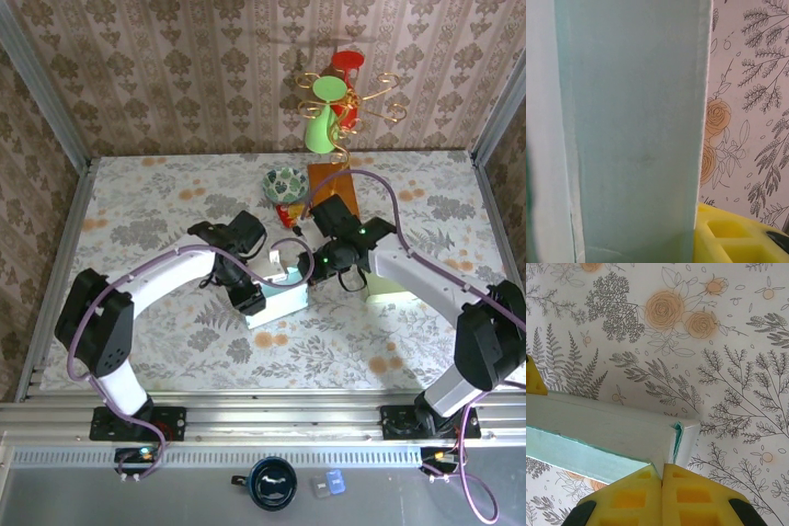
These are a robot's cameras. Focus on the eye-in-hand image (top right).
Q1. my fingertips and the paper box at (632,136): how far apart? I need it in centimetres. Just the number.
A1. 4.8

